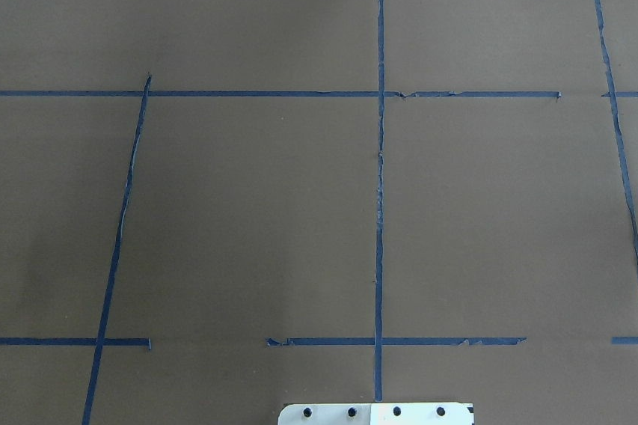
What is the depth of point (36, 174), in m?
0.841
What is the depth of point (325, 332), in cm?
76.1
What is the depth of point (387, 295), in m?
0.782
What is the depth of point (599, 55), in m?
0.934
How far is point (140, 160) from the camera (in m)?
0.853
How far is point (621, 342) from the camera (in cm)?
76.0
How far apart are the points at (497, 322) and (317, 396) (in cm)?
27.9
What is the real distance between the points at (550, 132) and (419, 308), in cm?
36.7
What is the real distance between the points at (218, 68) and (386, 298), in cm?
49.4
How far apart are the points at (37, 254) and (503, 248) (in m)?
0.716
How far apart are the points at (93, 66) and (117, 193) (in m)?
0.248
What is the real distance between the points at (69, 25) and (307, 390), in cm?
76.2
